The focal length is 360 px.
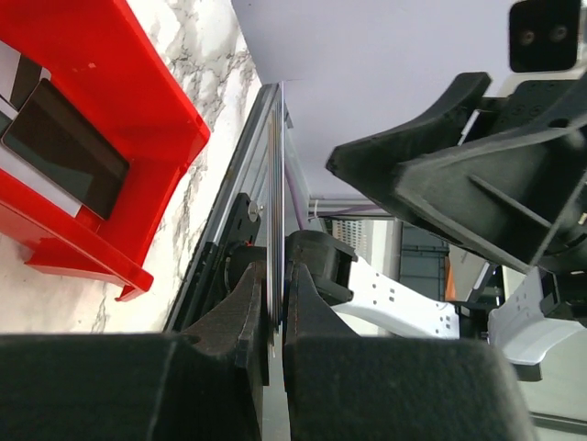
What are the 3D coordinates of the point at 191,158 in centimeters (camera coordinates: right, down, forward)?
(-8.1, -5.1, 27.6)

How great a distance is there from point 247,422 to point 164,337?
0.044m

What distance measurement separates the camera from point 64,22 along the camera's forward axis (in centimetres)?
18.8

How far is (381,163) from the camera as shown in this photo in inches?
7.59

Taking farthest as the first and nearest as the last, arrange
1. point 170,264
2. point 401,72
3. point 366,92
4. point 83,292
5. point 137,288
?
1. point 366,92
2. point 401,72
3. point 170,264
4. point 83,292
5. point 137,288

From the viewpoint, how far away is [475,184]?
15.0 centimetres

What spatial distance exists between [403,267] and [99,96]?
2447 millimetres

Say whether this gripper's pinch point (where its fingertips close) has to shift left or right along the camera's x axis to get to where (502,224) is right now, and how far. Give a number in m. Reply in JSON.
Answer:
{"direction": "right", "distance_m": 0.099}

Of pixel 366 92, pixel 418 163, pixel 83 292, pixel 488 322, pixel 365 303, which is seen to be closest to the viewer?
pixel 418 163

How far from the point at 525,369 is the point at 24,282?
521 millimetres

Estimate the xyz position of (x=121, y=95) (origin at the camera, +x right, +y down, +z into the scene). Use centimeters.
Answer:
(-11.3, -8.4, 23.0)

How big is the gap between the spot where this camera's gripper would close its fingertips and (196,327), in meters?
0.069

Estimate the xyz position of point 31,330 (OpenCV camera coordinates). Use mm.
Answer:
(-164, 65, 220)

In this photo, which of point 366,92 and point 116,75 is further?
point 366,92

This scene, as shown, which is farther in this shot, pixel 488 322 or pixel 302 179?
pixel 302 179

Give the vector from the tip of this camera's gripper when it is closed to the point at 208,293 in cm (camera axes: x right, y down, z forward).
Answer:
(-9.1, 5.7, 25.0)

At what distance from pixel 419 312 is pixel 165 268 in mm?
303

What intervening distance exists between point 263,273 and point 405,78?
0.488 metres

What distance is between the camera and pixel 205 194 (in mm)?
403

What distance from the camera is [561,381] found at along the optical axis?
7.193 ft

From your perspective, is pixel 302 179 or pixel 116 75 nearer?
pixel 116 75

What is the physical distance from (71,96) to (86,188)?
61mm

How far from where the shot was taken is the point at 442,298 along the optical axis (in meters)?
2.287

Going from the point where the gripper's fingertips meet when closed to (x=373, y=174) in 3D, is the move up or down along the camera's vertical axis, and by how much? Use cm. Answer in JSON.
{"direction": "up", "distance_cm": 4.6}

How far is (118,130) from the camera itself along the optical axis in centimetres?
26.2

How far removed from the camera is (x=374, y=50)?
1.616 feet

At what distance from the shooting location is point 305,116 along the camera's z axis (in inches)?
24.21
